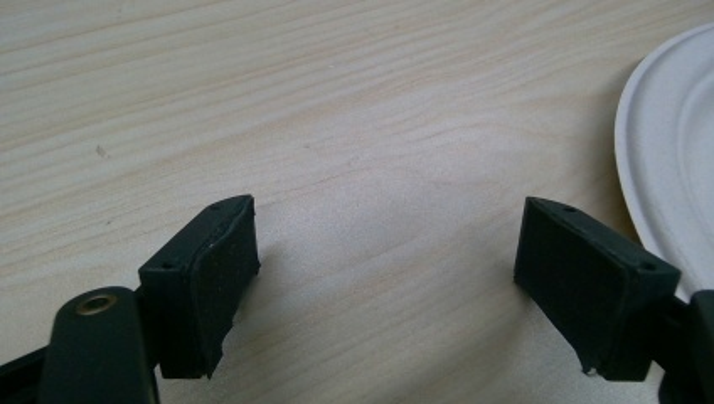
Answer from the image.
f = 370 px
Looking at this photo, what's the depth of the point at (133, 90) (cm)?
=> 13.7 cm
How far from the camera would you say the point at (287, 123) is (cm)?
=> 13.0 cm
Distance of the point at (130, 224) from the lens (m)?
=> 0.110 m
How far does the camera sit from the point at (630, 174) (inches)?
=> 4.2 in
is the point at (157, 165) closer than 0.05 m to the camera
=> no
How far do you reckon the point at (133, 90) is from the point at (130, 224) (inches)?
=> 2.3 in
